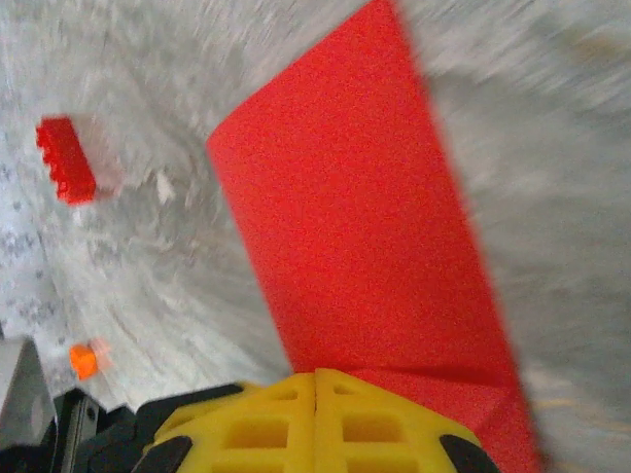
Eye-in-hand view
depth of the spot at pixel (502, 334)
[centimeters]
9.4
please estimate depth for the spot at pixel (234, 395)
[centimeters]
15.2
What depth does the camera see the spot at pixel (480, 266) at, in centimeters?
9.4
